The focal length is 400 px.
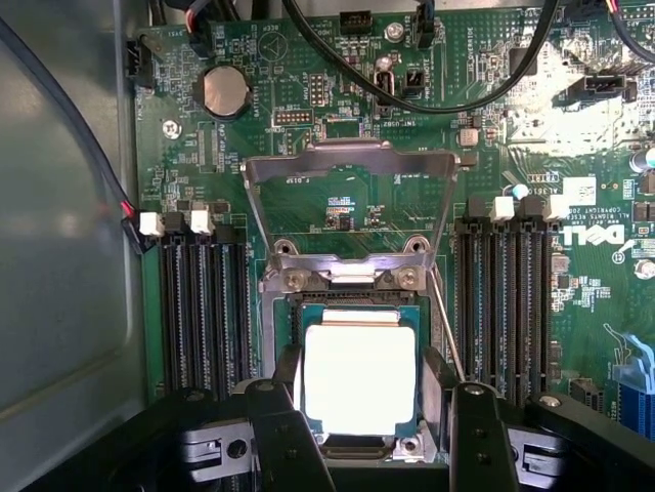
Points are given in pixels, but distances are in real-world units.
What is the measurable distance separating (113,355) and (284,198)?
0.308 ft

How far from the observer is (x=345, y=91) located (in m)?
0.17

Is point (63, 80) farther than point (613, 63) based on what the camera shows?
No

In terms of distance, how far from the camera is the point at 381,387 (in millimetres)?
140

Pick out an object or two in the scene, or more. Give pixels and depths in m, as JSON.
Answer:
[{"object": "chip", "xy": [359, 376], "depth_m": 0.140}, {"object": "open socket", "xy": [349, 303], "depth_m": 0.167}]

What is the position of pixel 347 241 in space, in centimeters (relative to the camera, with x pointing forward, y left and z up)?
(17.2, -0.9, 0.4)

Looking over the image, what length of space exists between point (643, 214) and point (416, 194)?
94mm

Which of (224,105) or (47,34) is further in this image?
(224,105)

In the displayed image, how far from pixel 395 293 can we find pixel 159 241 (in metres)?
0.10

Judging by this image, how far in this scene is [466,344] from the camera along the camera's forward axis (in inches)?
6.63

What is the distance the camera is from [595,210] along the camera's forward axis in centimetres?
16.6

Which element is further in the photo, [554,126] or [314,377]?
[554,126]

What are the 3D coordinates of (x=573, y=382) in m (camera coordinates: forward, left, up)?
(0.168, -0.104, -0.056)

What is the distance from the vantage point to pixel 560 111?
0.541ft

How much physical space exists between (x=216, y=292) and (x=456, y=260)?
103 millimetres

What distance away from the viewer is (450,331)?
155mm

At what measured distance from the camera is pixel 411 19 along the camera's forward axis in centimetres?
16.6

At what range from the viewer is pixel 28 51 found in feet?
0.38
